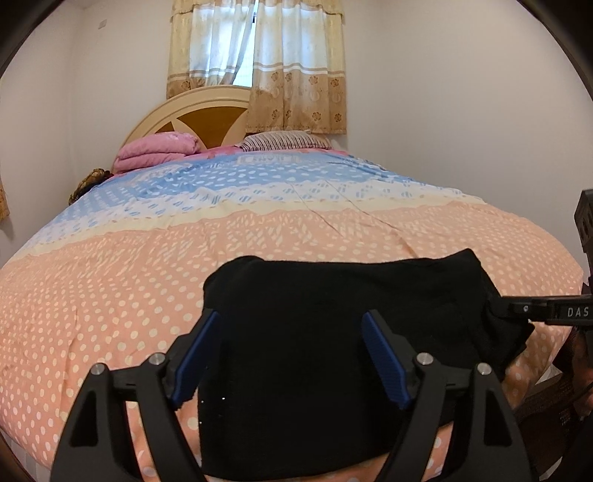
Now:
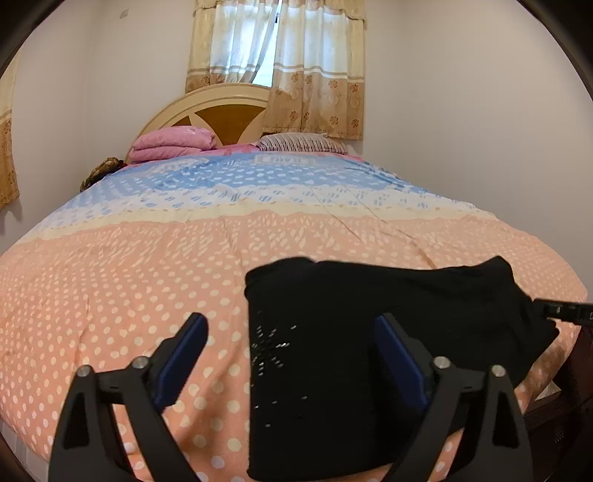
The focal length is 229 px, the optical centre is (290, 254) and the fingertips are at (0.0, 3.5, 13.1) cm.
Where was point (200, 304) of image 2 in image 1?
[177, 308]
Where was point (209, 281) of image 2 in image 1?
[187, 285]
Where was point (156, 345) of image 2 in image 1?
[137, 349]
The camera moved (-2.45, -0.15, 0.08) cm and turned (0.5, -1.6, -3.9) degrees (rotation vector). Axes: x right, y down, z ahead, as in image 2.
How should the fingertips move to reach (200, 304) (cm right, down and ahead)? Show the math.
Match in image 1: (177, 308)
Lens distortion: too large to triangulate
Depth by eye ≈ 21.5 cm
Right of the camera ≈ -9.1 cm
Down from the camera ≈ 5.1 cm
Offset = (right, down, depth) − fingertips = (-9.1, 5.1, 21.5) − (0.0, 3.5, 13.1) = (-9.1, 1.6, 8.4) cm
Is that point where the fingertips would close? no
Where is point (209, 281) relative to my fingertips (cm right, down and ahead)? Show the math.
Match in image 1: (187, 285)
Lens distortion: too large to triangulate
Depth by eye ≈ 24.9 cm
Right of the camera ≈ -9.2 cm
Down from the camera ≈ 3.1 cm
Offset = (right, down, depth) − fingertips = (-9.2, 3.1, 24.9) − (0.0, 3.5, 13.1) = (-9.2, -0.4, 11.8) cm
Is that point where the fingertips would close? no
